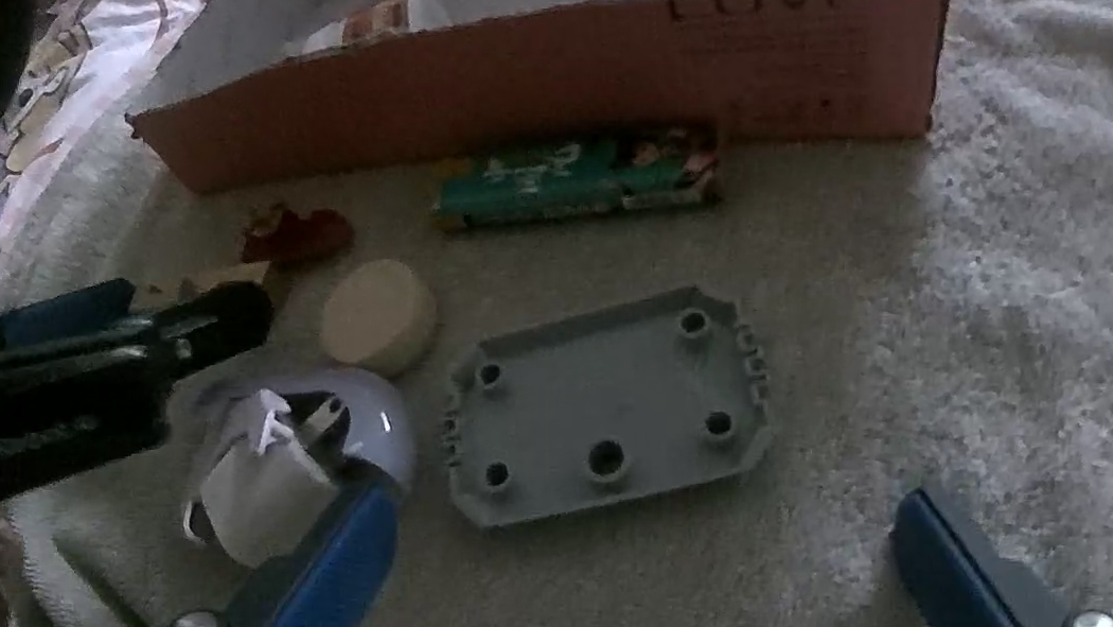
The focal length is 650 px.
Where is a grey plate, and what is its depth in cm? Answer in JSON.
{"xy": [635, 400], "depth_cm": 13.5}
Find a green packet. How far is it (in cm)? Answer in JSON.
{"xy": [647, 170], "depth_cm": 15.5}
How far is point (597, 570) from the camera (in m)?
0.119
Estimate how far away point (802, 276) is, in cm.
14.3
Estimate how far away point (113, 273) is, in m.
0.212
